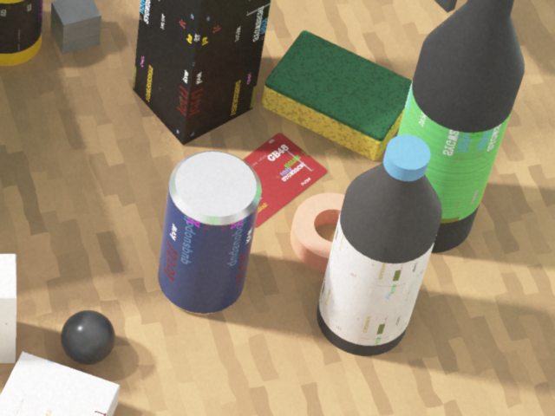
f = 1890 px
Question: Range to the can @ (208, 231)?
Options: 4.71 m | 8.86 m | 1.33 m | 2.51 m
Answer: 1.33 m

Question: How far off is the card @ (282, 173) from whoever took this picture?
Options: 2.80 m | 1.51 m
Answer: 1.51 m

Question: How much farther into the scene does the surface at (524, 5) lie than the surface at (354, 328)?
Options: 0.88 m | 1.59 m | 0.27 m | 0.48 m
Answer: 0.27 m

